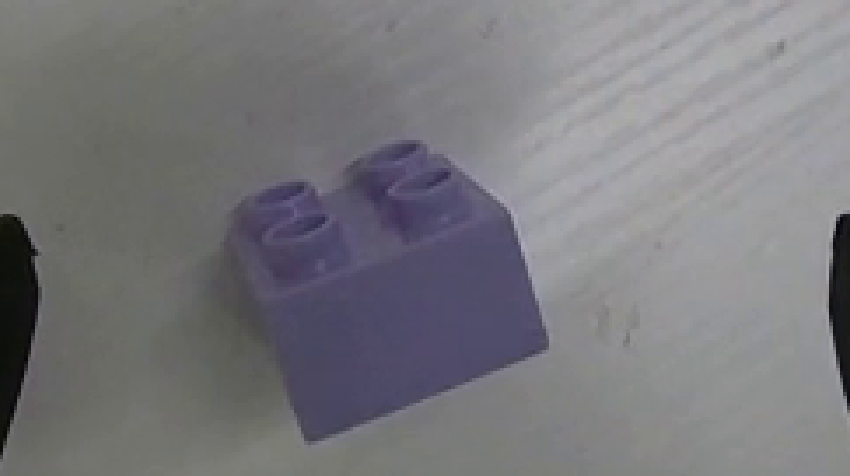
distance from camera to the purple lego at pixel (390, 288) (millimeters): 161
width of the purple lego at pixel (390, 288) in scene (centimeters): 3.1
